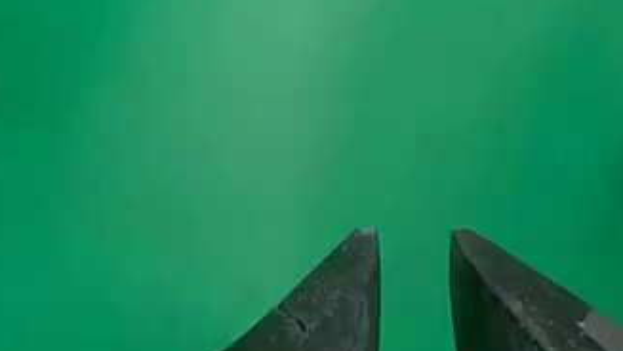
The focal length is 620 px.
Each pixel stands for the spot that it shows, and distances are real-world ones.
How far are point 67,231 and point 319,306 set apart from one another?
0.532ft

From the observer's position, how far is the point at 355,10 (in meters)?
0.263

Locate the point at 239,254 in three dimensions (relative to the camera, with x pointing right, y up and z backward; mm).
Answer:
(-25, -28, -224)

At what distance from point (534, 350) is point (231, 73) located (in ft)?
0.641

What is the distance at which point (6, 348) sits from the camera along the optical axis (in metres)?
0.202

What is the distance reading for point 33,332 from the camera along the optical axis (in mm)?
205

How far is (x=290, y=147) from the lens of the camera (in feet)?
0.784

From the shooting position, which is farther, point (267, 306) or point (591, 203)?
point (591, 203)

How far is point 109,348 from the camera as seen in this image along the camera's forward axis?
20.8 cm

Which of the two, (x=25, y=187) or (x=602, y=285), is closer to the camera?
(x=25, y=187)

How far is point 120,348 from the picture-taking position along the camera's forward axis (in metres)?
0.209

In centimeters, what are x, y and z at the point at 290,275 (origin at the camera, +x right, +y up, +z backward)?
(-0.7, -3.6, -22.6)

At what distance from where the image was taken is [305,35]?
254 mm

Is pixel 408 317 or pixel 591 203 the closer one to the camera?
pixel 408 317

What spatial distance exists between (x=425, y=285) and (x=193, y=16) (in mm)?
139

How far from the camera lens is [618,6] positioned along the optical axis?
0.969ft

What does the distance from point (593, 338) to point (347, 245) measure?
42mm

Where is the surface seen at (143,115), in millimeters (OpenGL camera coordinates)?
(-61, 22, -231)

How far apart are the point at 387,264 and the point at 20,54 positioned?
0.508 feet

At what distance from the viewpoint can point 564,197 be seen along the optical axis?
0.258 m

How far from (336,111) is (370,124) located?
0.015 m
